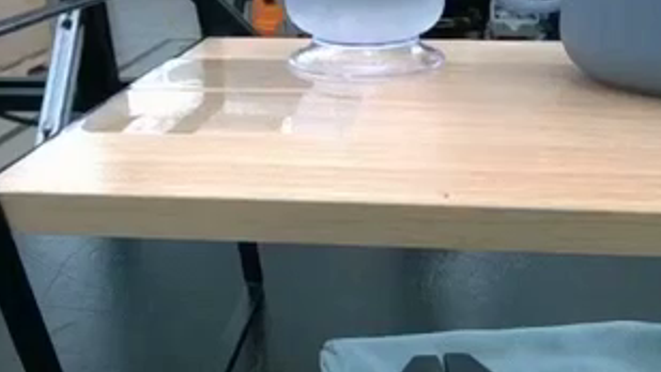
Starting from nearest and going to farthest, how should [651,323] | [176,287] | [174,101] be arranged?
[174,101], [651,323], [176,287]

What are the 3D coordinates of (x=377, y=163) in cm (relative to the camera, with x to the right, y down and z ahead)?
(1.3, -0.6, 19.4)

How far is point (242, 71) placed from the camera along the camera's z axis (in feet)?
0.97

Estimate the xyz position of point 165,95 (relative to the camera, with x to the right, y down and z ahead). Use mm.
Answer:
(-60, -32, 263)

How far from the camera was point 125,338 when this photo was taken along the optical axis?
37.4 cm

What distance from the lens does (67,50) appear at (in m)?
0.72

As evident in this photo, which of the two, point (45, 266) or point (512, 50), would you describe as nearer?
point (512, 50)

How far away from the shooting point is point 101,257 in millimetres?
463

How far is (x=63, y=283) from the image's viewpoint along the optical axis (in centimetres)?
43.0

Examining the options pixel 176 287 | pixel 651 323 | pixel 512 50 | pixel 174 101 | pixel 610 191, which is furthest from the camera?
pixel 176 287

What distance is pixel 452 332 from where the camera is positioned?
35.3 centimetres

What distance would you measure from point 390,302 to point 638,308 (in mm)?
143

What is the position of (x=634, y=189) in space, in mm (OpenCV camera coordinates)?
(78, 1, 173)

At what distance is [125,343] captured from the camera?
0.37 metres

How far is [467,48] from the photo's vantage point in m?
0.33

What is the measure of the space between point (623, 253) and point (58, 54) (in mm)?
668

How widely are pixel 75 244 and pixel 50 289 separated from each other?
60mm

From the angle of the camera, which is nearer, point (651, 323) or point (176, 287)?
point (651, 323)

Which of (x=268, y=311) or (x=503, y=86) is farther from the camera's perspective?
(x=268, y=311)

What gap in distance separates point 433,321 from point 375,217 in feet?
0.74

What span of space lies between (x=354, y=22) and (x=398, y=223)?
0.429ft

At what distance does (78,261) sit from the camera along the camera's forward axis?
457 mm

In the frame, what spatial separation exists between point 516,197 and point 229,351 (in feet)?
0.74
